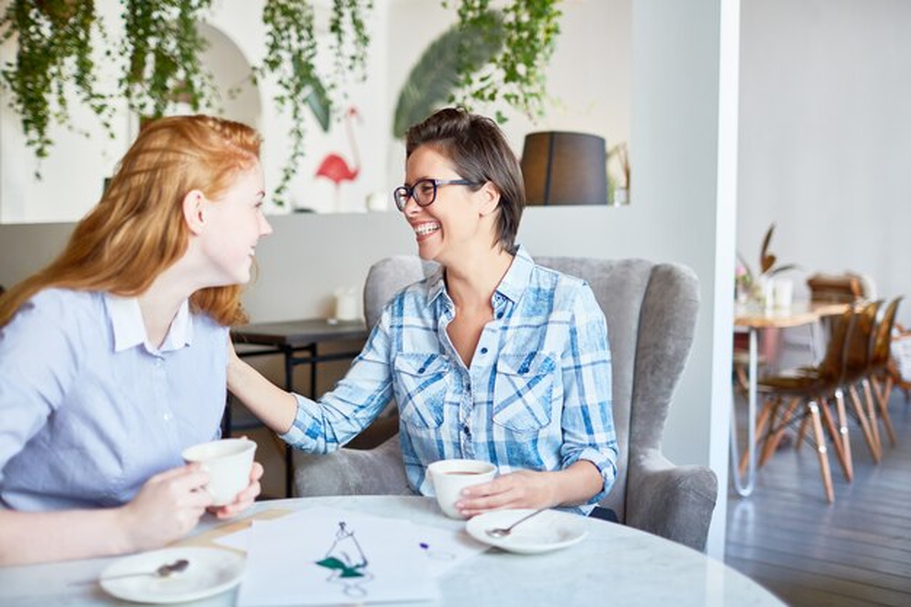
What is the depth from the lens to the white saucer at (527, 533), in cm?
112.0
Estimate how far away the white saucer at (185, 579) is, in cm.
96.1
